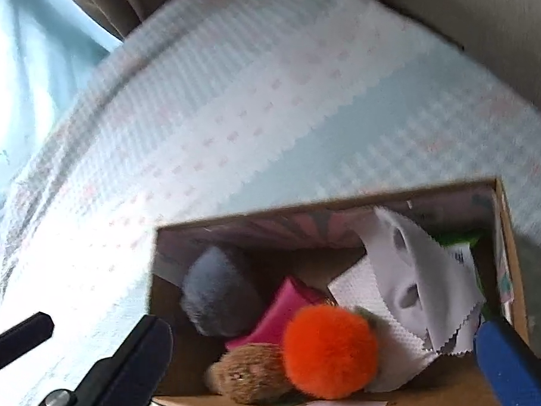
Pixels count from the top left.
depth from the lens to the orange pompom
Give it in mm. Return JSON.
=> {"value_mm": 238}
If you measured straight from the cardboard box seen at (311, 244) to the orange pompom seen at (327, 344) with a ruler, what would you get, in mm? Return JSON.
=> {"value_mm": 119}
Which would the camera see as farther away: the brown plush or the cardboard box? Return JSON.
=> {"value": "cardboard box"}
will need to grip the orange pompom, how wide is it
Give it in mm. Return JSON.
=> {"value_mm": 68}
